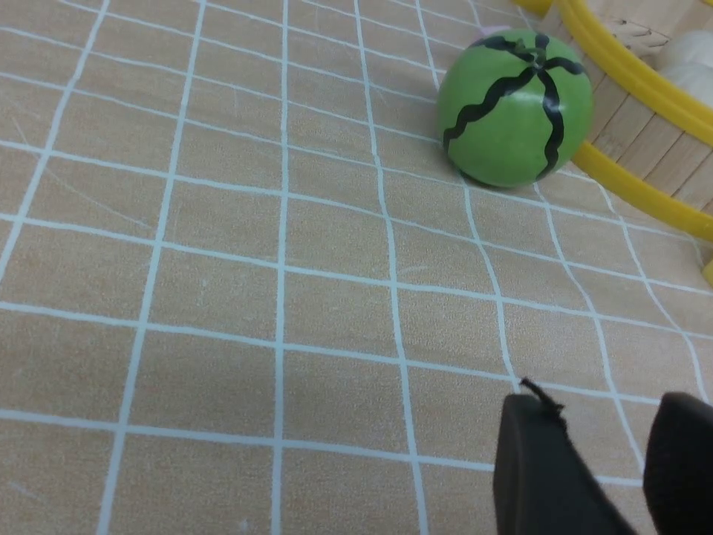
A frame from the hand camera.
- point <496, 299> observed depth: 30.0 centimeters.
- greater camera distance (point <627, 426>, the basket wall at <678, 155>): The basket wall at <678, 155>.
- the buns at <697, 47> observed depth: 42.8 centimeters.
- depth reading for point <469, 91>: 32.2 centimeters.
- range to point <362, 391>: 24.4 centimeters.
